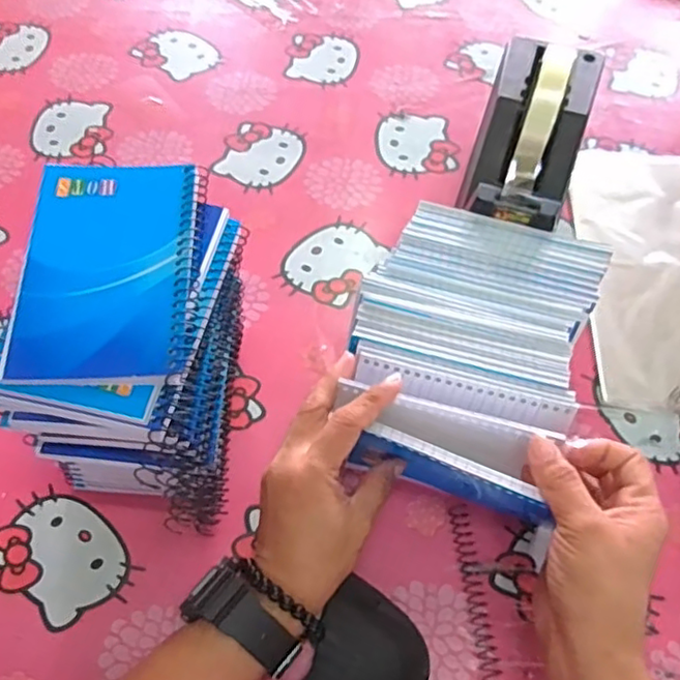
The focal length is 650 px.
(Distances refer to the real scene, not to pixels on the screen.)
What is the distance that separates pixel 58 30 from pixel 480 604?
0.69m

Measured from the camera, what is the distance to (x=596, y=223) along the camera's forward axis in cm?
57.8

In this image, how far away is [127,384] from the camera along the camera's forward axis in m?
0.28

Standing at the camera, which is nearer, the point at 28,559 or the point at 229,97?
the point at 28,559

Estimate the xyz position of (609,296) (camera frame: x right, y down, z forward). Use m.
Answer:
(0.207, -0.030, 0.534)

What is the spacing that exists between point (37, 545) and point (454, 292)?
314mm

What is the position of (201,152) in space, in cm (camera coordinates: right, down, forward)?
(-13.0, -16.7, 59.6)

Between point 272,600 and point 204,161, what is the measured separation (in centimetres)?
40.6

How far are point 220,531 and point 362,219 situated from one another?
11.52 inches

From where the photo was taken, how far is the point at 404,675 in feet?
1.14

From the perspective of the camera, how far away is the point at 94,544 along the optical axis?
1.281ft

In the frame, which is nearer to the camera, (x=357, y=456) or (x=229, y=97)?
(x=357, y=456)

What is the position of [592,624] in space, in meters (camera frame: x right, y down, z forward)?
(0.118, 0.137, 0.308)

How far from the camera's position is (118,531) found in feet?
1.30

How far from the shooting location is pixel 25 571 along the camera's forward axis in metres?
0.38

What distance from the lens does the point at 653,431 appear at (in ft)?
1.54

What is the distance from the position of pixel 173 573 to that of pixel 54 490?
10.1cm

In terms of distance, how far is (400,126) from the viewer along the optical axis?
63.3cm

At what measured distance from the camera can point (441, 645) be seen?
0.38 metres

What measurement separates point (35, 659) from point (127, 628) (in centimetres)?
5.5
